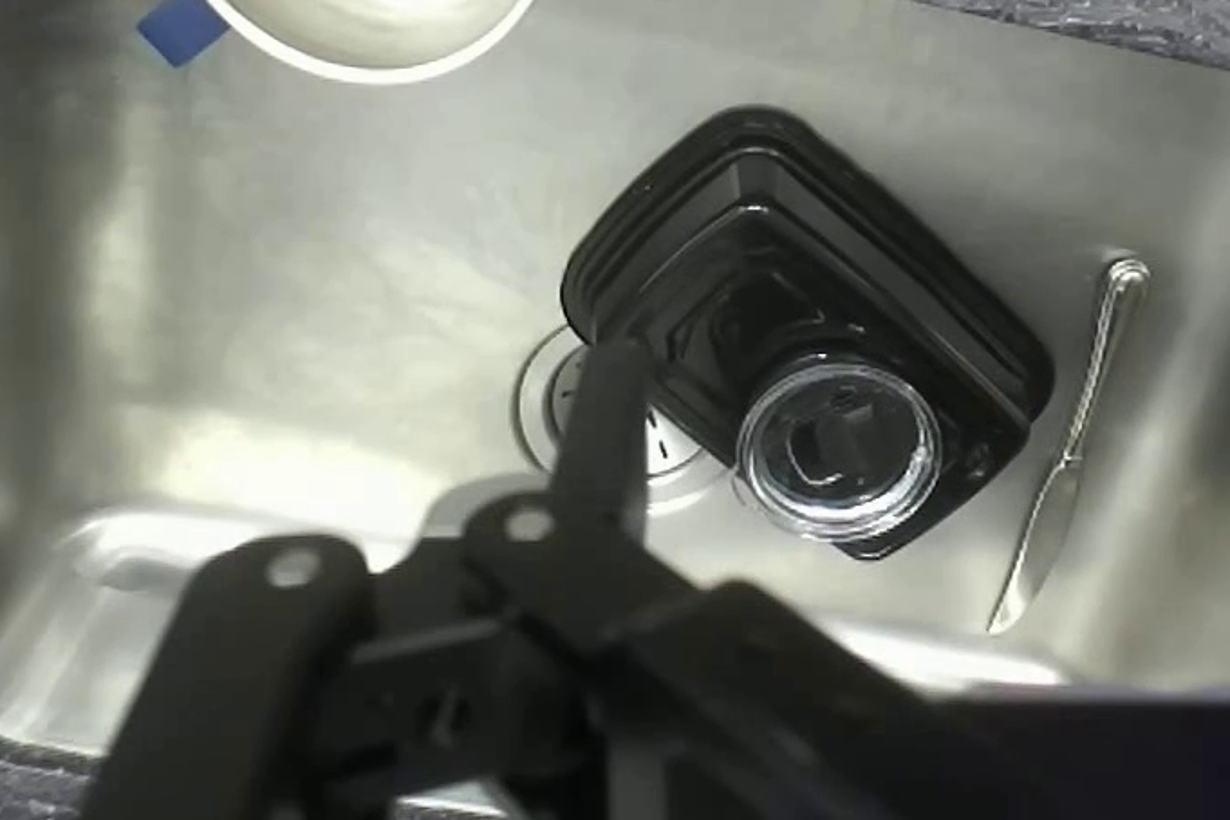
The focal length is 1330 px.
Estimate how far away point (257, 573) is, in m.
0.104
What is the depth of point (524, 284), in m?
0.608
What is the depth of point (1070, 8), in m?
0.402
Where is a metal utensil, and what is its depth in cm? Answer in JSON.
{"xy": [1126, 277], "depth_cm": 59.9}
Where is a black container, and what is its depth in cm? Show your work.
Pixel: (757, 262)
Edges: (638, 179), (979, 486)
Span in the image = √((979 - 638)² + (486 - 179)²) = 459 px
True span ≈ 20.4 cm
Distance = focal length × true span / span in the image = 1330 × 20.4 / 459 = 59.1 cm
